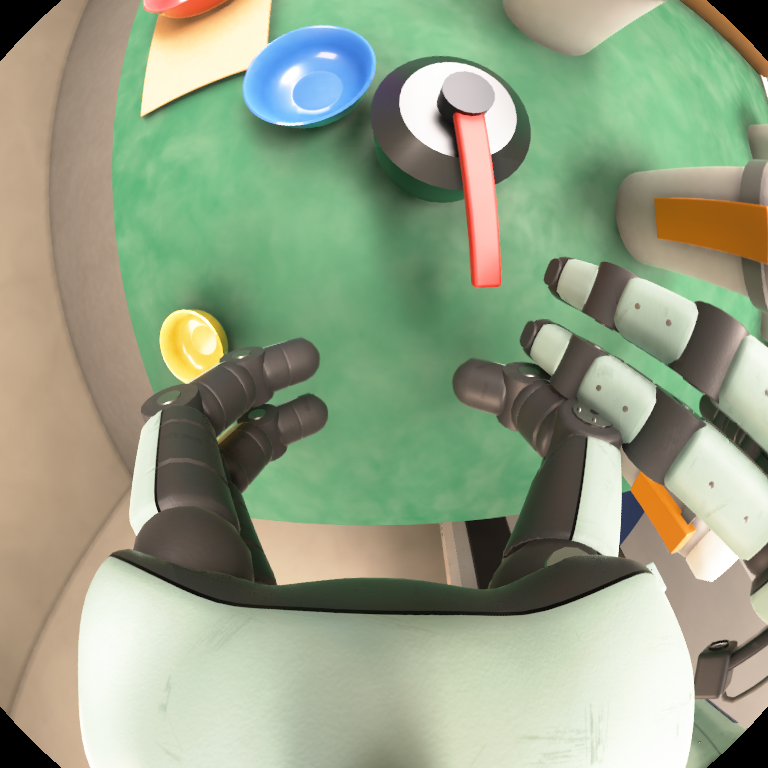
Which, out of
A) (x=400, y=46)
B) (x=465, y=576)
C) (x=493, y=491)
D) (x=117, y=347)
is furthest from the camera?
(x=117, y=347)

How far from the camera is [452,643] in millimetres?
21

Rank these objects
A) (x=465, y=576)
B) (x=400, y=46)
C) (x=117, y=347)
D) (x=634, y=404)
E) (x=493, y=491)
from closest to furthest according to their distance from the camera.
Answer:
(x=634, y=404)
(x=400, y=46)
(x=493, y=491)
(x=465, y=576)
(x=117, y=347)

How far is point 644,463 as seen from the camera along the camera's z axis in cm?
6.4

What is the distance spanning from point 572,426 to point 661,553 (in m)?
1.290

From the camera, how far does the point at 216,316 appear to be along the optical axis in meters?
0.229

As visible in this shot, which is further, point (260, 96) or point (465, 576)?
point (465, 576)

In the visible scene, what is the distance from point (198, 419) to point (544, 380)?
5.00 inches

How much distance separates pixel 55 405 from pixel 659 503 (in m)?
2.175

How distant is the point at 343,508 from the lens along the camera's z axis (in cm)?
33.2

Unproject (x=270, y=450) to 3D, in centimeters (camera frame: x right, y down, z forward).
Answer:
(-5.1, 3.0, 12.7)

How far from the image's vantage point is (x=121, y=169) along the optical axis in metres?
0.156

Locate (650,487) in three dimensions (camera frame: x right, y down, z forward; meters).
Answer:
(0.269, 0.105, 0.208)

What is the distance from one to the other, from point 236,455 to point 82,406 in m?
1.996

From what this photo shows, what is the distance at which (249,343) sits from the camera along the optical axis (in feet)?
0.789

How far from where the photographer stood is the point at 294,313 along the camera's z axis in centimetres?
22.9

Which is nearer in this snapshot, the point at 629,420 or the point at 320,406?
the point at 629,420

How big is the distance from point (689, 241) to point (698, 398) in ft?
1.024

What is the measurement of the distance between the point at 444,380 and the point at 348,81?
25.3cm

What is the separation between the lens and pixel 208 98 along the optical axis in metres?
0.138

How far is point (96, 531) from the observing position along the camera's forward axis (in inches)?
42.29

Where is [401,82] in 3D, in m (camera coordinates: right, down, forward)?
(0.009, -0.150, 0.097)
